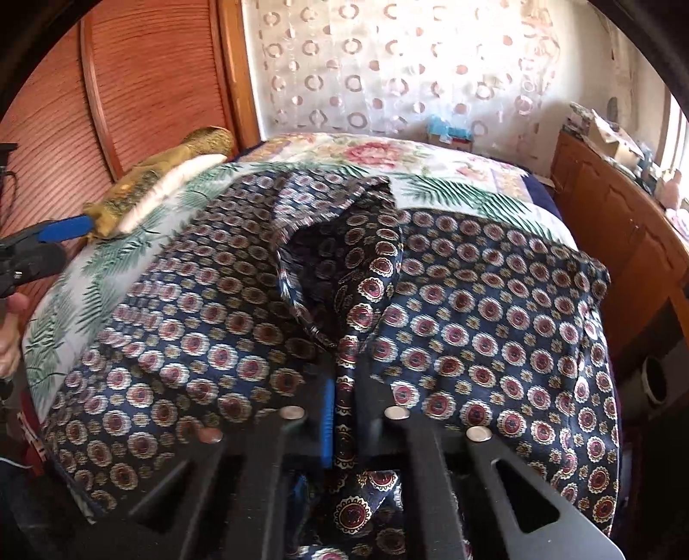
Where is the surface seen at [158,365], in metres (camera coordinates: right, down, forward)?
(-0.114, 0.044, 0.131)

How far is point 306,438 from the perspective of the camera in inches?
2.59

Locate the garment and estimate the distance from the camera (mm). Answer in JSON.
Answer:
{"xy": [474, 310], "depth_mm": 152}

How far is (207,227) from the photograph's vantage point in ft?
0.73

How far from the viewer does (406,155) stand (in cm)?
101.9

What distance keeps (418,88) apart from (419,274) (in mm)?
1870

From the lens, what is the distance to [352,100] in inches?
61.73

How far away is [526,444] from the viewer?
3.74 inches

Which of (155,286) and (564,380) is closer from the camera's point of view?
(564,380)

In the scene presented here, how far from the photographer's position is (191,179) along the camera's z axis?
0.35 meters

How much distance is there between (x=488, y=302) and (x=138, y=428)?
22.5cm

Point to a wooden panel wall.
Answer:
(142,78)

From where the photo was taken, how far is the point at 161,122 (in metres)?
0.69

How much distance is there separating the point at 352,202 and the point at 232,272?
101mm

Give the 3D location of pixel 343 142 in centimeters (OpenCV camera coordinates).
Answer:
(-0.4, -73.0, 115.2)

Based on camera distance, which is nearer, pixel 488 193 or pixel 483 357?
pixel 483 357

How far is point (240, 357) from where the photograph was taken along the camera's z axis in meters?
0.14

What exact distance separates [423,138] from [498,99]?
646 millimetres

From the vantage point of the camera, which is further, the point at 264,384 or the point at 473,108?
the point at 473,108
